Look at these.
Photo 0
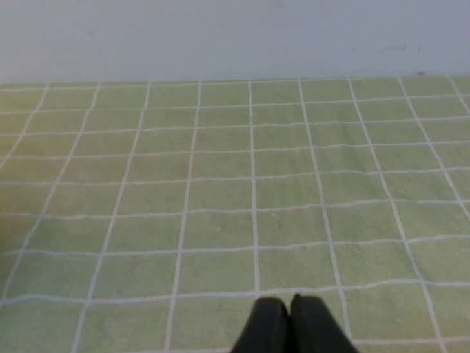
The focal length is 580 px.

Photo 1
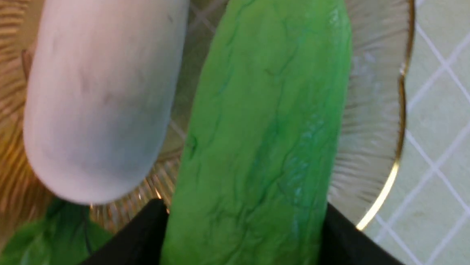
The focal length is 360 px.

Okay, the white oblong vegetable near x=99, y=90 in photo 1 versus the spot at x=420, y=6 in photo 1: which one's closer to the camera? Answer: The white oblong vegetable near x=99, y=90 in photo 1
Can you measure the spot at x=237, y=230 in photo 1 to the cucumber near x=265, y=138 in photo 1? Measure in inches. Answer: 0.9 inches
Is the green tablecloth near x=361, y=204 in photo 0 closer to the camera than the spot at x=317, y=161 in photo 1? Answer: No
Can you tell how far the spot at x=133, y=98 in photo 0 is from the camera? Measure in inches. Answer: 21.8 inches
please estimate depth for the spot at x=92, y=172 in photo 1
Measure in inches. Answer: 4.8 inches
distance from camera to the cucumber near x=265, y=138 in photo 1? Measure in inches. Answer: 3.3 inches
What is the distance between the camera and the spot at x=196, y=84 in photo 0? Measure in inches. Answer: 22.6 inches
